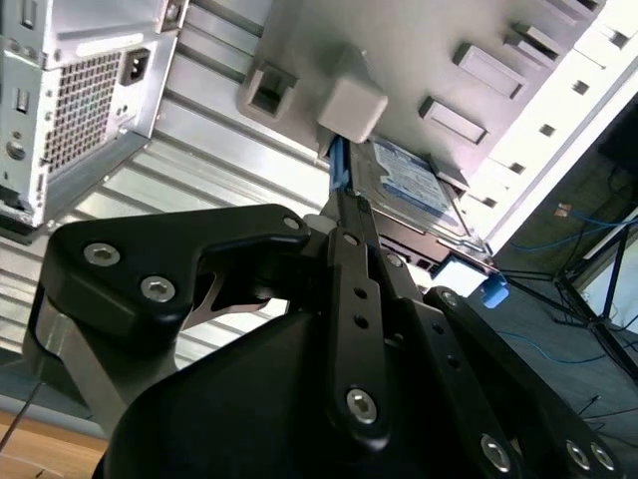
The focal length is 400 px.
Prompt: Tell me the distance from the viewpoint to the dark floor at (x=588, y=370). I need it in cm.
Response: roughly 166.9 cm

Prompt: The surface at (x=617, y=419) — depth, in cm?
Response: roughly 184.1 cm

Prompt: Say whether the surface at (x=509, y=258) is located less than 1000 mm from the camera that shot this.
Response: no

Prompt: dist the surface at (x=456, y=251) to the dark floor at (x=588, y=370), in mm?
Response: roughly 1886 mm

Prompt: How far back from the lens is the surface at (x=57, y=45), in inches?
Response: roughly 6.6 in

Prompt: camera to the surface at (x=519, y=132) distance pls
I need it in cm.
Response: roughly 34.4 cm

